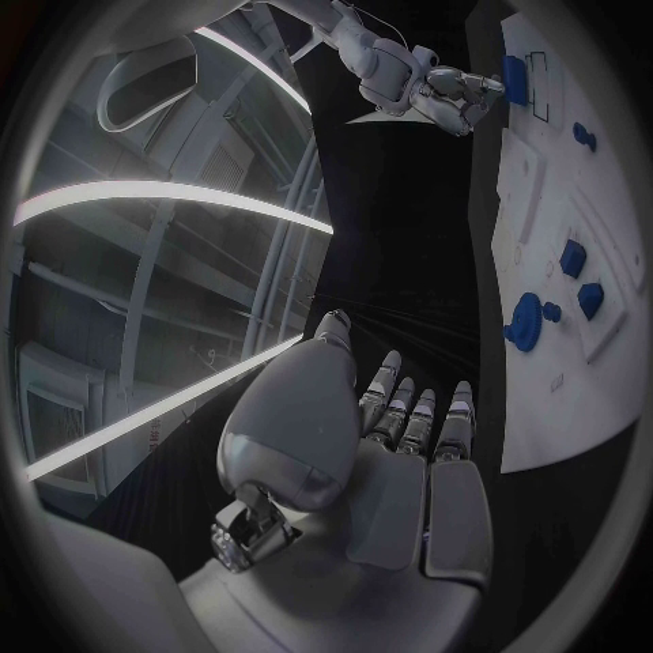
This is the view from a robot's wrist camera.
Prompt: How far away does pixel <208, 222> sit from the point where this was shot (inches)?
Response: 74.8in

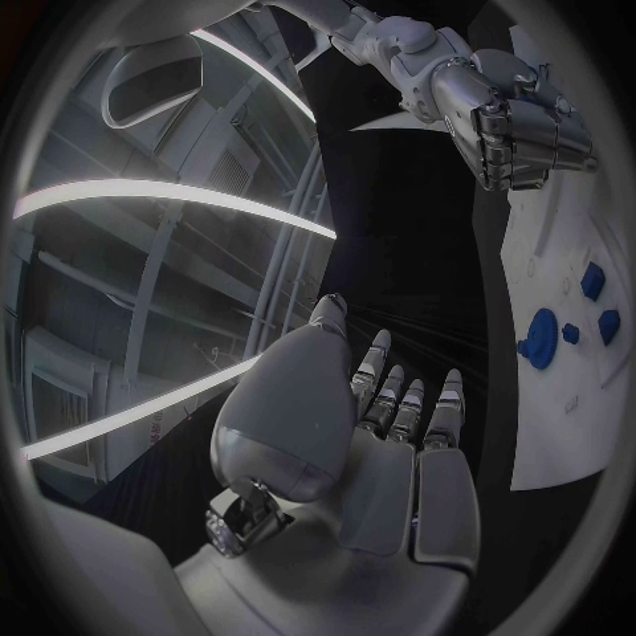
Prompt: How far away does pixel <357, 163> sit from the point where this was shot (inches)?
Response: 46.4in

